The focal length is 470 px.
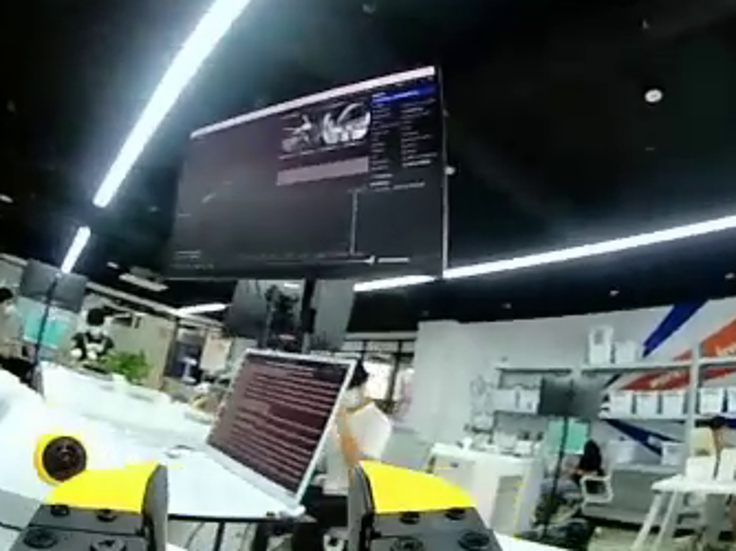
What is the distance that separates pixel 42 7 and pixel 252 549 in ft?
9.483

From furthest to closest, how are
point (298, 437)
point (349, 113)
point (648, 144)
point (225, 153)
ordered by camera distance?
point (648, 144), point (225, 153), point (349, 113), point (298, 437)

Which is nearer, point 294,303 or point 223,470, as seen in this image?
point 223,470

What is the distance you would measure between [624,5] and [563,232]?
2.516m

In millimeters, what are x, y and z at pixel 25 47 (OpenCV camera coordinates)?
(-2162, -1528, 2160)

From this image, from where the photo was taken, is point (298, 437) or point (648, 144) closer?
point (298, 437)

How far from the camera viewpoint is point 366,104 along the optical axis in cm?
76.1

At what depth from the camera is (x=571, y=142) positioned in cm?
298.2

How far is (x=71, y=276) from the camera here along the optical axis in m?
3.490

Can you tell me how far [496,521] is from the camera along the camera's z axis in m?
3.217

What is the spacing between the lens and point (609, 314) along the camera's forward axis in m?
4.994

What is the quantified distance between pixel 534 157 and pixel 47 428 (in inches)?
136.95

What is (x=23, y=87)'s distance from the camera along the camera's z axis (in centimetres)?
253.5

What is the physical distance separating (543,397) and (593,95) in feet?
8.094

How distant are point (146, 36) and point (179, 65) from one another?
1.258 feet

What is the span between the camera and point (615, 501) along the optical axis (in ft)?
12.794

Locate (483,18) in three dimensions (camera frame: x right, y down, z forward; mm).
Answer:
(695, -1352, 2200)

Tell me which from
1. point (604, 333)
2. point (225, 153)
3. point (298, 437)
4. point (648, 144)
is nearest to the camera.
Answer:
point (298, 437)

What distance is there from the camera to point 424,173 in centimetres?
69.2

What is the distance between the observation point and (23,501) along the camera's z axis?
0.453 ft

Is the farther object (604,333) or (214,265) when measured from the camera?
(604,333)

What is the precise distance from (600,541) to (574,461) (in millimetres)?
827

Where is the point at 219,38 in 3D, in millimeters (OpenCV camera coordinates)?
(-664, -1139, 1934)
